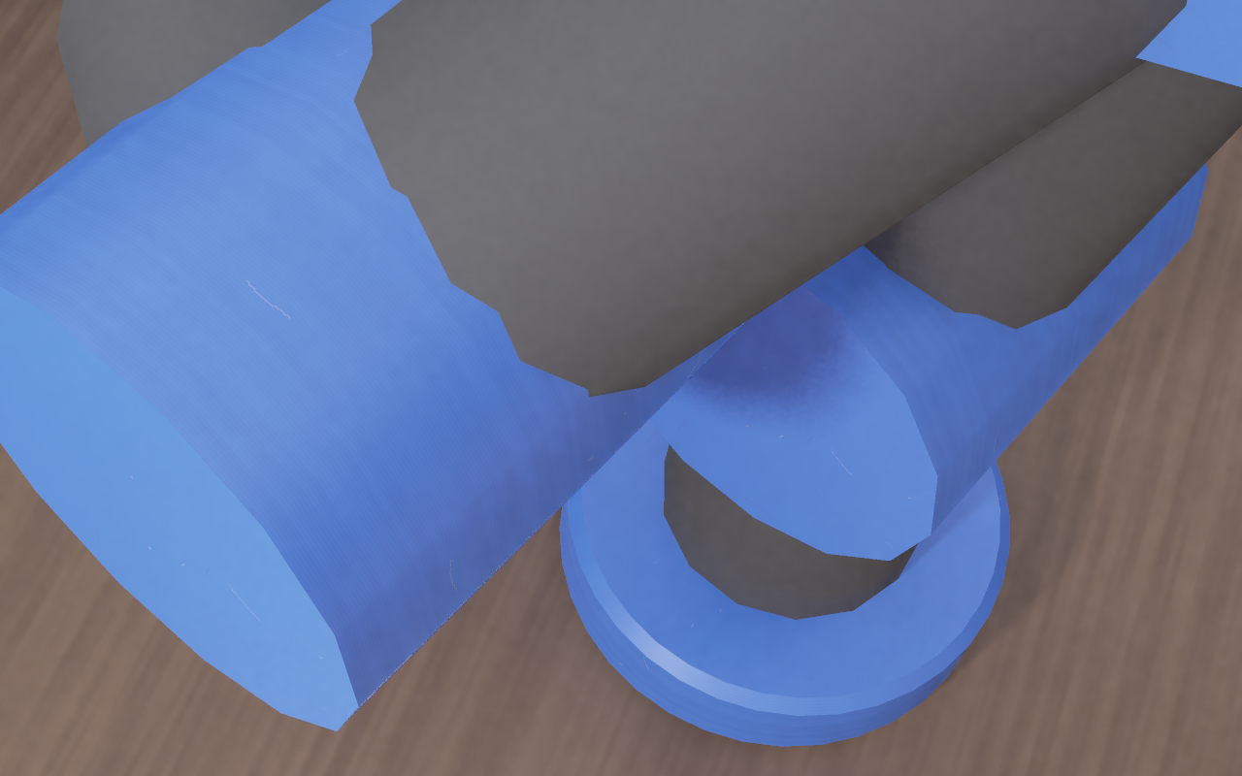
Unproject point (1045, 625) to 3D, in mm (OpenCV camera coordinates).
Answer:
(135, 76, 649)

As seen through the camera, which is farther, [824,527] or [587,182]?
[824,527]

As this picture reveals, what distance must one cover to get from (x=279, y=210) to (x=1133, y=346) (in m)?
0.447

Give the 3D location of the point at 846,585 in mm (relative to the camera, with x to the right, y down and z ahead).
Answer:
(65, 57, 586)

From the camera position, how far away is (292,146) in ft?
1.074

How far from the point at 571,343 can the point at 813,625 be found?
11.29 inches

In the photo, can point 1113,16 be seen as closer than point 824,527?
Yes

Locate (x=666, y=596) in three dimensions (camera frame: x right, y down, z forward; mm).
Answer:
(13, 61, 602)

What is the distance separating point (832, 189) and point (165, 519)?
124 millimetres

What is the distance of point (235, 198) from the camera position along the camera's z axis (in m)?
0.321

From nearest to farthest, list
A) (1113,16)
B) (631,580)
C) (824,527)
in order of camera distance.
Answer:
(1113,16) → (824,527) → (631,580)

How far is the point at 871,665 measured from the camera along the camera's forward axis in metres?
0.598

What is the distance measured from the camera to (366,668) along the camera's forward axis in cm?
33.3

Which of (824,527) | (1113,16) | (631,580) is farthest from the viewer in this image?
(631,580)

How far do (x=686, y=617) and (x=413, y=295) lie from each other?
293 millimetres

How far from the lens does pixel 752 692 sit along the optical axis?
59.0cm

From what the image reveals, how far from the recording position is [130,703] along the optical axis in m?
0.604

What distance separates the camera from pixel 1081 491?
26.53 inches

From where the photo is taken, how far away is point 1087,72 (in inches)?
12.37

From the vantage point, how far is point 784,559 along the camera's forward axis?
570mm

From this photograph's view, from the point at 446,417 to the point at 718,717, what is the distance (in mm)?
299

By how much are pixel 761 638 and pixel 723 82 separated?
31.6 centimetres
